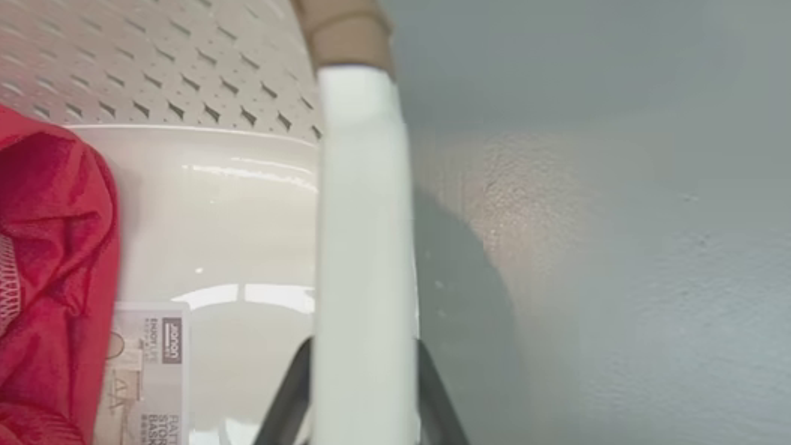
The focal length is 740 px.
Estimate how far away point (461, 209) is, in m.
0.227
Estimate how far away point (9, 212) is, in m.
0.220
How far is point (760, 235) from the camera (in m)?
0.205
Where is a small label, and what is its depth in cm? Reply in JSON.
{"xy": [143, 390], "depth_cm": 23.2}
